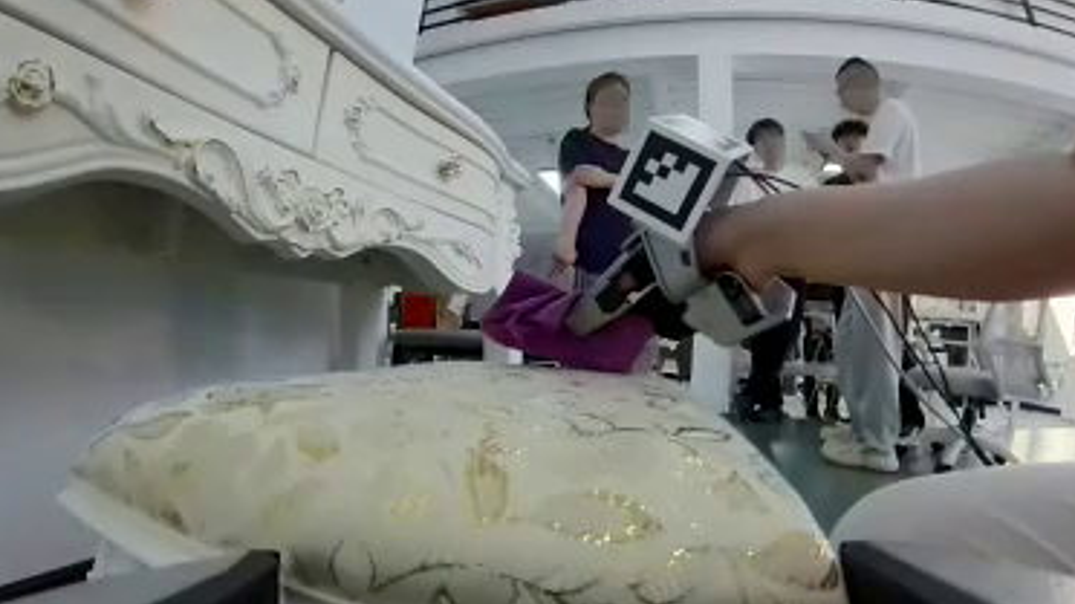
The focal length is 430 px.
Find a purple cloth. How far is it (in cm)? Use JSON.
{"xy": [527, 316], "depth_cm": 38.0}
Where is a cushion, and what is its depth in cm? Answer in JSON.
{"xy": [564, 512], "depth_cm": 9.1}
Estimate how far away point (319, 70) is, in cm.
34.5
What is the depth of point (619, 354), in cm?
37.9
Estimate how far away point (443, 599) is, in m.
0.08
